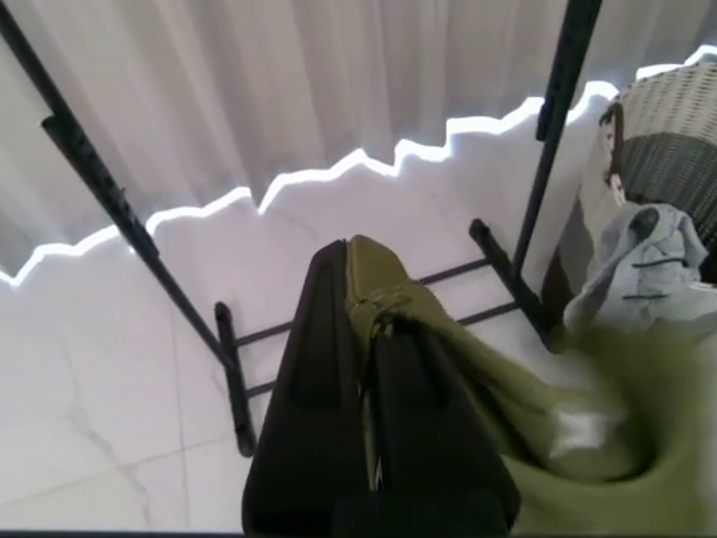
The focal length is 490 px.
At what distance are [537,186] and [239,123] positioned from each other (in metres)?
0.807

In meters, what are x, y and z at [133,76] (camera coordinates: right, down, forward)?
(-0.562, -0.482, 1.153)

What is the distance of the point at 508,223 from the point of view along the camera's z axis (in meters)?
1.360

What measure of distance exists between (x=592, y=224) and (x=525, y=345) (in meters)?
0.360

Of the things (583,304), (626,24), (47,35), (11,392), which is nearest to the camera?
(583,304)

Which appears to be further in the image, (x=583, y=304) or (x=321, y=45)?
(x=321, y=45)

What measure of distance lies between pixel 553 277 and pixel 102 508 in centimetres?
111.5

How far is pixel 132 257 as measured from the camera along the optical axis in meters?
1.401

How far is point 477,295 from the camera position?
1.231 m

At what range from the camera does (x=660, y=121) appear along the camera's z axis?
1.030 metres

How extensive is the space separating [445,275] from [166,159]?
85.6 centimetres

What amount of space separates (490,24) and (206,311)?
1108mm

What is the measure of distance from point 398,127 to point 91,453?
1.224 meters

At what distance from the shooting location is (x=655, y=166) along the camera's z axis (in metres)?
1.108

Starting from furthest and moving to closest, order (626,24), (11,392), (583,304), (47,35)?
1. (626,24)
2. (11,392)
3. (47,35)
4. (583,304)

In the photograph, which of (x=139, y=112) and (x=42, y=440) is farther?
(x=139, y=112)

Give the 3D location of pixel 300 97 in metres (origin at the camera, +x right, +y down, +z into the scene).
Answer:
(-0.162, -0.480, 1.345)

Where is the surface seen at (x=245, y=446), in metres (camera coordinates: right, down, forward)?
(-0.242, 0.382, 1.015)

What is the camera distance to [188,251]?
140.6 cm

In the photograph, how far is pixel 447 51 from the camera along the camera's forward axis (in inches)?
54.51

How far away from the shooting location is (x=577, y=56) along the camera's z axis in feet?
2.468

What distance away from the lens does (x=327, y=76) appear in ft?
4.361

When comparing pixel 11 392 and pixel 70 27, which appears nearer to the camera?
pixel 70 27
